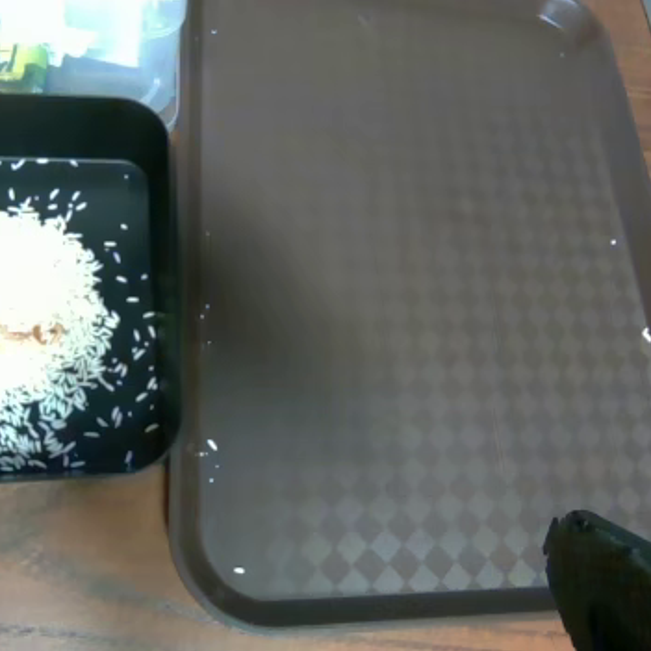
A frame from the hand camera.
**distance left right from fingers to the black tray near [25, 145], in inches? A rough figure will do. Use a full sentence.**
To be in line with the black tray near [25, 145], the fingertips should slide 5 in left.

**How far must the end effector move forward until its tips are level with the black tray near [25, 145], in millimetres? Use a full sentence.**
The approach-axis offset between the TCP and the black tray near [25, 145] is 258 mm.

